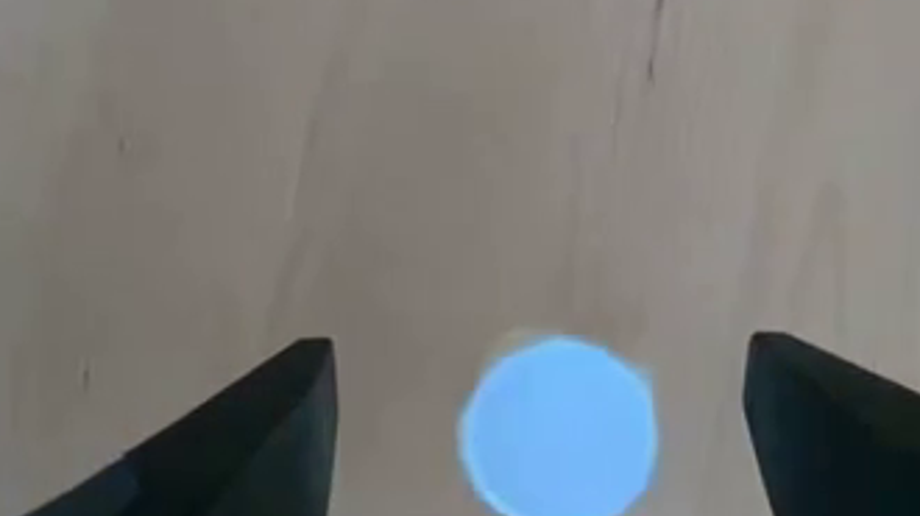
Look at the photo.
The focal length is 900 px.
From the end effector fingertips to the bottle it is 0.6 inches.
